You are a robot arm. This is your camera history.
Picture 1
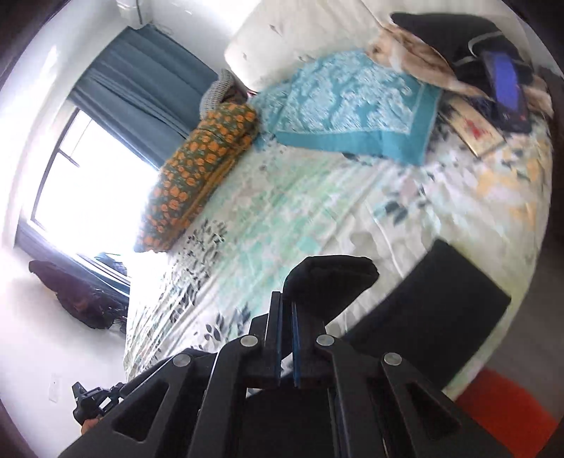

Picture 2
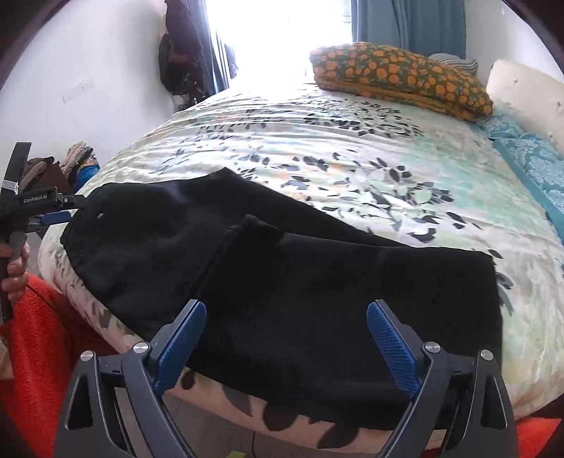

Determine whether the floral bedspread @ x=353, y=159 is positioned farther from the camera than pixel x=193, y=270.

yes

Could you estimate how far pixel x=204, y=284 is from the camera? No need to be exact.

Somewhere near 20 centimeters.

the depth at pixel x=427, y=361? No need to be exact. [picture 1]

Roughly 17 centimeters.

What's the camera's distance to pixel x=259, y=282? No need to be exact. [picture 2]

About 20 centimeters.

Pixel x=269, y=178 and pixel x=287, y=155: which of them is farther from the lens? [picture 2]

The more distant is pixel x=287, y=155.

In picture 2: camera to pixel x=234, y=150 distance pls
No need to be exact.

Pixel x=234, y=150 sits about 43 centimeters away.

